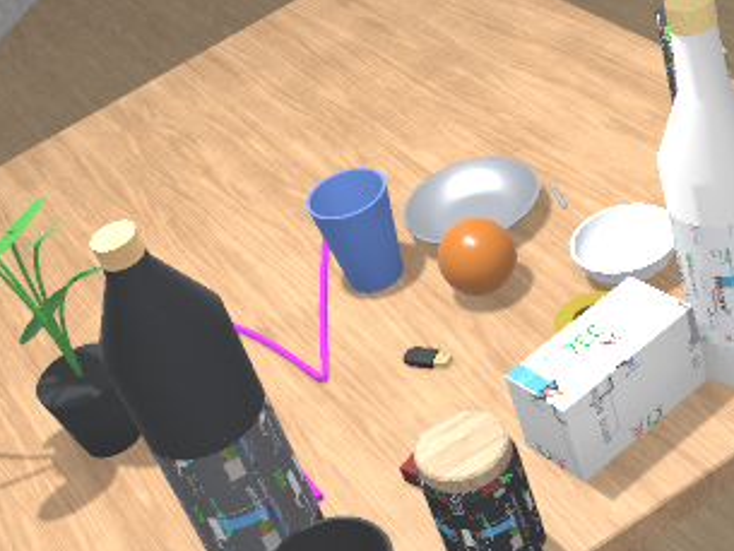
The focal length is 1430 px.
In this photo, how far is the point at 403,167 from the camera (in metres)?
1.419

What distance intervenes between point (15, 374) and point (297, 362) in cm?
30.0

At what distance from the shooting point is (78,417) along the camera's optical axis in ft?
3.829

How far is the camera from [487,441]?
0.931m

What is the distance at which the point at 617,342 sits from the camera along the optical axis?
1.023 metres

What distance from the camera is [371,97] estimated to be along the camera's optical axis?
1.542 meters

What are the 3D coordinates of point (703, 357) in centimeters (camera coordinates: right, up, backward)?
(24.8, -6.1, -106.7)

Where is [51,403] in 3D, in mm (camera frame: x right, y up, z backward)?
(-260, -105, -1170)

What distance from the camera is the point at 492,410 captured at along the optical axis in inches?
43.95

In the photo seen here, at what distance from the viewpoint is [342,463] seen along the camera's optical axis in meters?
1.119

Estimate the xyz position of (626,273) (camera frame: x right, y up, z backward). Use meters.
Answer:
(0.206, 0.002, -1.151)

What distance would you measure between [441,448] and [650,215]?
36.6 cm

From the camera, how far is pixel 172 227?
146.2 centimetres

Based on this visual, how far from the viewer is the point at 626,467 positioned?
40.54 inches
